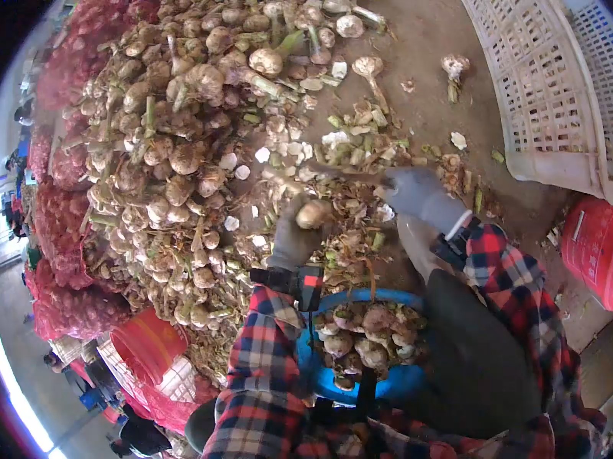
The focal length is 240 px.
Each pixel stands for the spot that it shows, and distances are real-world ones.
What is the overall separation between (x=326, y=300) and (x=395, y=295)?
0.128 meters

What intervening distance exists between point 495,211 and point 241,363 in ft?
1.797

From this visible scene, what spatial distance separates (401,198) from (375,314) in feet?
0.677

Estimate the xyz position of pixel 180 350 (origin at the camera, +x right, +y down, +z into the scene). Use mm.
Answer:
(-486, 448, 707)

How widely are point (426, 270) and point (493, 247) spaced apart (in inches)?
6.53

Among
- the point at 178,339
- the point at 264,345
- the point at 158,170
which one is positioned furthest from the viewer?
the point at 178,339

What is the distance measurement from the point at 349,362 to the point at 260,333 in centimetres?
28.5

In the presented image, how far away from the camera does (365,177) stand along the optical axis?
1.036ft

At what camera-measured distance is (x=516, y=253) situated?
0.672 ft

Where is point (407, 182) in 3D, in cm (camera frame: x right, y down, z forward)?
(13.7, -6.5, 29.6)

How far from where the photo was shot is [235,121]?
0.488 m

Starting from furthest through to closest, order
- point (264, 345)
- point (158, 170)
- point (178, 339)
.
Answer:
point (178, 339) > point (158, 170) > point (264, 345)

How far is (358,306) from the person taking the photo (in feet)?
1.333

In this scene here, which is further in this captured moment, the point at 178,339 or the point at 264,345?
the point at 178,339

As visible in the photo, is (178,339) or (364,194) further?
(178,339)

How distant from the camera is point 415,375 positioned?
1.378 ft

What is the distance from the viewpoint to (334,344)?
44.6 cm

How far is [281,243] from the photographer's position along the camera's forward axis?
36.3 centimetres

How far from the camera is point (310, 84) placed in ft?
1.358

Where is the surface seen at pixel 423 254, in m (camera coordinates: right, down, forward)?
(0.207, 0.044, 0.379)

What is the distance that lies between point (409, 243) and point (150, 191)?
1.698 feet

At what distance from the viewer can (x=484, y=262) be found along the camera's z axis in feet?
0.750

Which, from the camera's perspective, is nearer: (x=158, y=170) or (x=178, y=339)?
(x=158, y=170)
